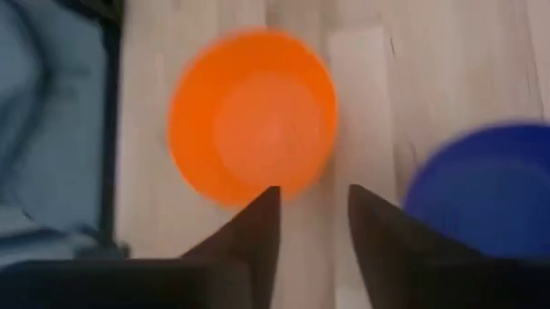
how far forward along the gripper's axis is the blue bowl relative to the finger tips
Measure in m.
Around 0.065m forward.

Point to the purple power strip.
The camera can't see the purple power strip from here.

